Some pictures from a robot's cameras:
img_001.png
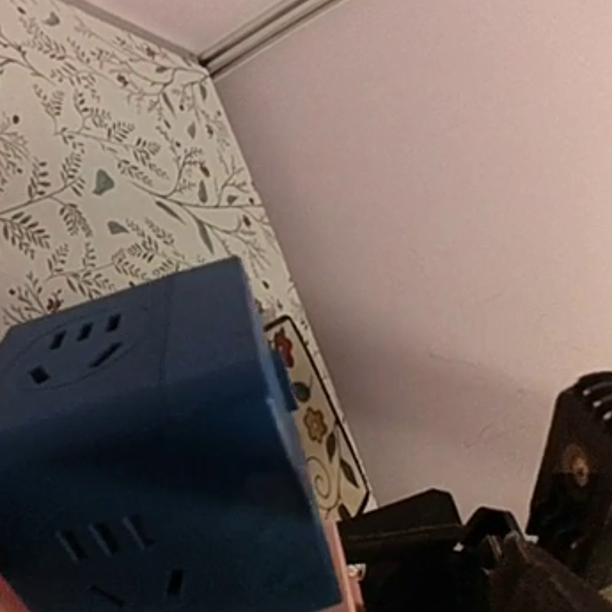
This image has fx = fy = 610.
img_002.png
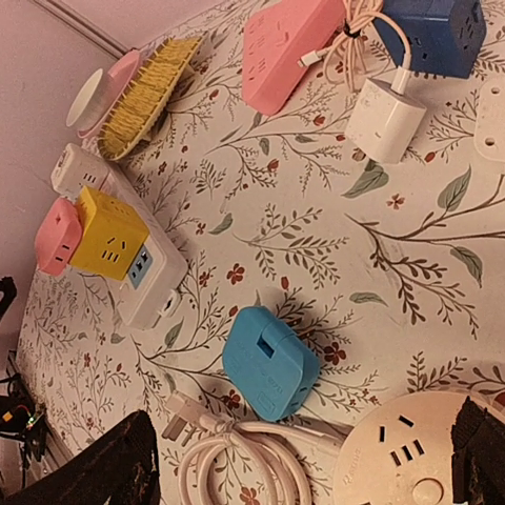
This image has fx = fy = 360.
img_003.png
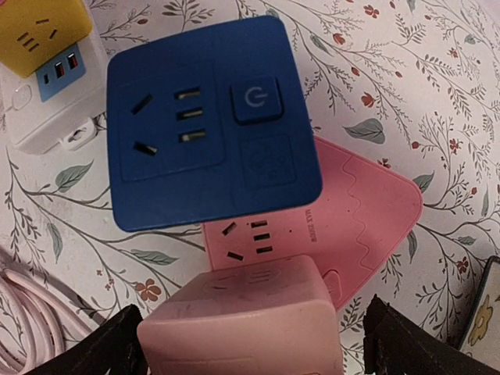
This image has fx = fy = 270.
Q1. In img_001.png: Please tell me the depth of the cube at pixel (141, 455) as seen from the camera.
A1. 8.7 centimetres

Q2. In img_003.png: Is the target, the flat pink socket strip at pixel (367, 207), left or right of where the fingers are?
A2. right

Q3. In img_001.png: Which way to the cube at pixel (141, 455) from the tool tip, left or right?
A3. left

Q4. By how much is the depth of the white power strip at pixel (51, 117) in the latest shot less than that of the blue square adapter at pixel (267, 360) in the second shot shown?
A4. 8.6 centimetres

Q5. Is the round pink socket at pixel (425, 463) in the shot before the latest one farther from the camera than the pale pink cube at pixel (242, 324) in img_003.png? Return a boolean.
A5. true

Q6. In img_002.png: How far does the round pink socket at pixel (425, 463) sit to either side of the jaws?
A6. right 5.6 centimetres

